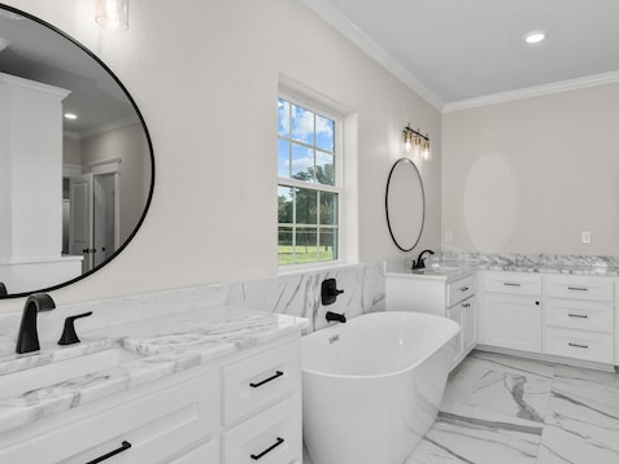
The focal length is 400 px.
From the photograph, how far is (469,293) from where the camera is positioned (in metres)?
3.56

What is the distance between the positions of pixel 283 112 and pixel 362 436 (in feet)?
6.42

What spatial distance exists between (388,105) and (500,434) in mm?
2637

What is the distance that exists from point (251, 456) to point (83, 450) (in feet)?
1.89

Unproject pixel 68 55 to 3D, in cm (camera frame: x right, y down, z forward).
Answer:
(-83, -61, 145)

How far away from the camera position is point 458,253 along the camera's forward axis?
14.6 ft

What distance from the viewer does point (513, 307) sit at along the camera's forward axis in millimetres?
3601

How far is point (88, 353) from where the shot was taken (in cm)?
131

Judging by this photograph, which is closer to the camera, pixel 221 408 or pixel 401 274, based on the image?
pixel 221 408

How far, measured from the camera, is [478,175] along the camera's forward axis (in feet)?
14.3

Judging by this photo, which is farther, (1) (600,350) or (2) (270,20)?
(1) (600,350)

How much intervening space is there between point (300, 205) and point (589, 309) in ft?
8.71

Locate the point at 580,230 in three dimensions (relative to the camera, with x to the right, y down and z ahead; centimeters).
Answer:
(270, -2, 380)

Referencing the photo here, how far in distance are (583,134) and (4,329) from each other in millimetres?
4613

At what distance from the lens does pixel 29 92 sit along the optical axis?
4.50 ft

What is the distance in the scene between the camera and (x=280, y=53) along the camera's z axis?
2.37 m

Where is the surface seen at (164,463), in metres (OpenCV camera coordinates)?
(-0.39, 0.63, 1.09)

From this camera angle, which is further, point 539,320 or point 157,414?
point 539,320

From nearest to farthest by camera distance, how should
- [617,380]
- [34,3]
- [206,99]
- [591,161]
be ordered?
[34,3], [206,99], [617,380], [591,161]

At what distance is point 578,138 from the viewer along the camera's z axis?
12.6 feet

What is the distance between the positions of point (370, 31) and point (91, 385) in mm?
2910

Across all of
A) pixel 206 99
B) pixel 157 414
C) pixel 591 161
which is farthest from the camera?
pixel 591 161

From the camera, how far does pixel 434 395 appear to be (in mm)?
2286
